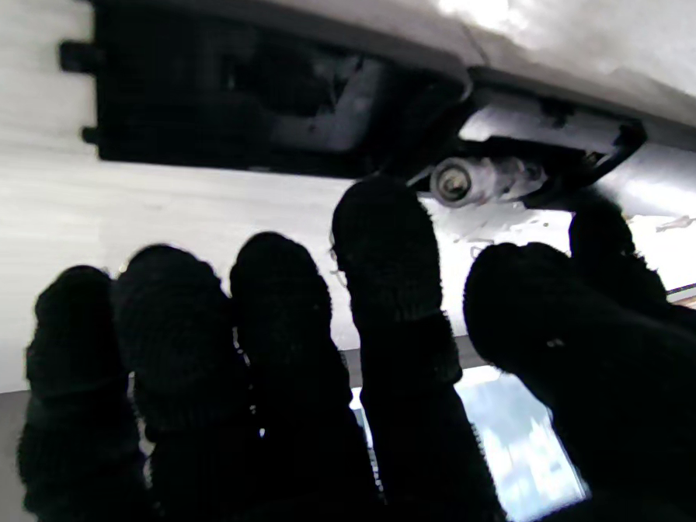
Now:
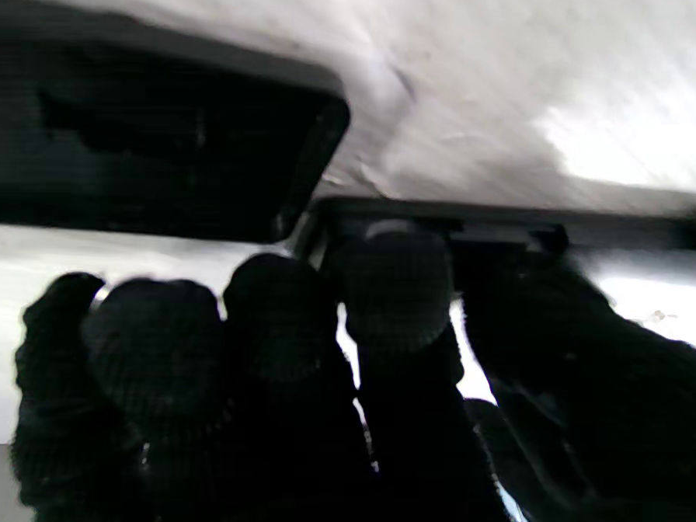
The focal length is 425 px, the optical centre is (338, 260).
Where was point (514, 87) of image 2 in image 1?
[575, 44]
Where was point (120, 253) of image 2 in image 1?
[247, 198]
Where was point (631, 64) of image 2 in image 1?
[668, 18]
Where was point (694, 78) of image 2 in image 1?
out of view
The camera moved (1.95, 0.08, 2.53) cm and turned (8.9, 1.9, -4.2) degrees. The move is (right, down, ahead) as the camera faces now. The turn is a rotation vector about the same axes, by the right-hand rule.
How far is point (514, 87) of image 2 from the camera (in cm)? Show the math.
Same point in image 1: (575, 44)
Lens distortion: small
With the camera's turn undone = (575, 44) rotated by (-8.9, -1.9, 4.2) degrees = (555, 140)
Parallax in y = 140 - 87 = 53 px
Pixels from centre = 140 - 260 = -120 px
Depth = (focal length · move down - pixels from centre · move ahead) / parallax = (425 · 0.08 - (-120) · 2.53) / 53 = (34 - (-303.6)) / 53 = 337.6 / 53 = 6.4 cm
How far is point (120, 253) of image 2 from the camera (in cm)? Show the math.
Same point in image 1: (247, 198)
Lens distortion: small
With the camera's turn undone = (247, 198) rotated by (-8.9, -1.9, 4.2) degrees = (236, 257)
Parallax in x = 236 - 120 = 116 px
Pixels from centre = 236 - 338 = -102 px
Depth = (focal length · move right - pixels from centre · move ahead) / parallax = (425 · 1.95 - (-102) · 2.53) / 116 = (828.75 - (-258.06)) / 116 = 1086.81 / 116 = 9.4 cm
